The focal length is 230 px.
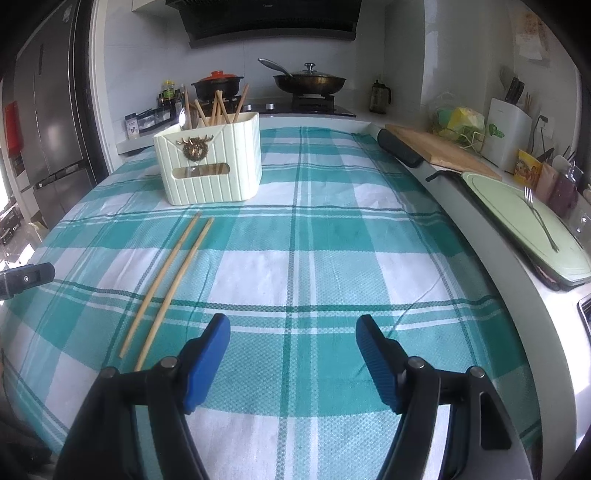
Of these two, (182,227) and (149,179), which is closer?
(182,227)

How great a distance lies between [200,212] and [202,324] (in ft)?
0.63

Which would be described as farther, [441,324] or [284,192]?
[284,192]

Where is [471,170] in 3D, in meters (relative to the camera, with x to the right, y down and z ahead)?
(0.356, -0.169, 0.323)

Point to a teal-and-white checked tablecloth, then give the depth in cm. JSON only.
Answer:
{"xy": [332, 266], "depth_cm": 24.0}

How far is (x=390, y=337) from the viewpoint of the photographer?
17.6cm

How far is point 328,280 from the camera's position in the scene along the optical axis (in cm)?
22.5

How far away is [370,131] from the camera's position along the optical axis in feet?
2.16

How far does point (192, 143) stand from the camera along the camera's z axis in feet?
0.89

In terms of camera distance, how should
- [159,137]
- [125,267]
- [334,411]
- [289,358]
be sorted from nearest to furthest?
[334,411], [289,358], [125,267], [159,137]

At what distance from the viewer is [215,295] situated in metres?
0.21

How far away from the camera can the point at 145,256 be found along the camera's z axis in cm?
25.0

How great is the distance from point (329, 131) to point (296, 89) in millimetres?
296

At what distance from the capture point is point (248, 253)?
25.7 centimetres

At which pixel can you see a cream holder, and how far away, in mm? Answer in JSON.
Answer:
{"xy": [211, 166], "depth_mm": 302}

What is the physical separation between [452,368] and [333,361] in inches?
4.39

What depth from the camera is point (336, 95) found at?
3.379 feet

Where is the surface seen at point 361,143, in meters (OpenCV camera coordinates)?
(0.212, -0.341, 0.610)

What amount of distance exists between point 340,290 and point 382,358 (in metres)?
0.14
